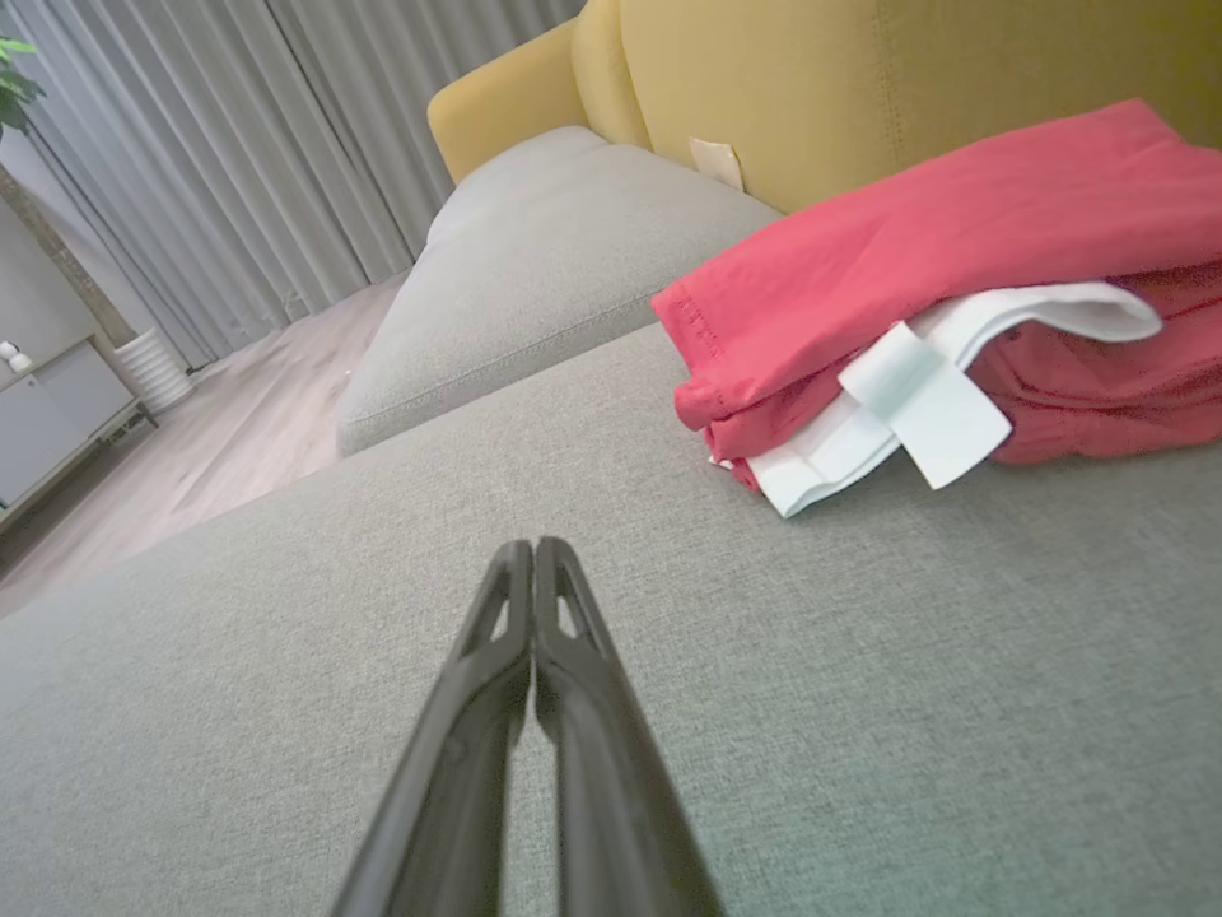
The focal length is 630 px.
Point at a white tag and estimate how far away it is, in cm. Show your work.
Location: (901, 380)
Edge pixels: (873, 345), (978, 462)
Apparent span = sqrt((978 - 873)^2 + (462 - 345)^2) = 157 px
True span: about 4.8 cm
Distance from the camera = focal length * true span / apparent span = 630 * 4.8 / 157 = 19.3 cm
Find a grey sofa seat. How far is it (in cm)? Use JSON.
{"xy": [505, 265], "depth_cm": 79.0}
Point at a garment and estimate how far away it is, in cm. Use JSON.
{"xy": [1077, 199], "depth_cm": 19.5}
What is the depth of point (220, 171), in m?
3.40
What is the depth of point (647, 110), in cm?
132.9
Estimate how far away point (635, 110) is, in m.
1.48
